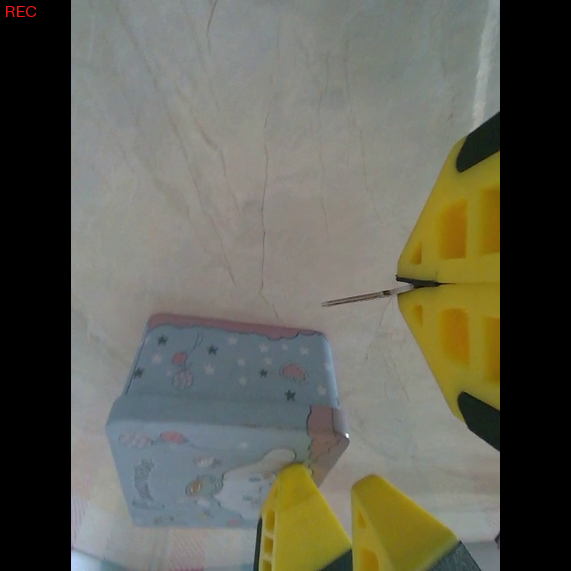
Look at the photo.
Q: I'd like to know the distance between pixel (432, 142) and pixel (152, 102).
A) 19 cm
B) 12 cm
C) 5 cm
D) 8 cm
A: B) 12 cm
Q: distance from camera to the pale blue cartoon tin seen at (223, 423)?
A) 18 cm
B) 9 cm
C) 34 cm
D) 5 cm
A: A) 18 cm
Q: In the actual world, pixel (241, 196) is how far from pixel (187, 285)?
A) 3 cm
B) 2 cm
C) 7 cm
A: C) 7 cm
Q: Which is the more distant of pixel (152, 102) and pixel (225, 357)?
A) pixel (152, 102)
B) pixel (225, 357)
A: B) pixel (225, 357)
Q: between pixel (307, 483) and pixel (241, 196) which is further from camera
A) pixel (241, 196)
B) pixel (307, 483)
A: B) pixel (307, 483)
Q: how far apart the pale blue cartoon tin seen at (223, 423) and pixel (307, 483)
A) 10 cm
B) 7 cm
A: B) 7 cm
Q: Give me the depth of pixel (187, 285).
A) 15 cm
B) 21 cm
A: B) 21 cm
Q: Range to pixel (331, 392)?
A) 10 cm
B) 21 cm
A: B) 21 cm
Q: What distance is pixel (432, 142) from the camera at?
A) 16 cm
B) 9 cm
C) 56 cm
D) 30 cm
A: A) 16 cm
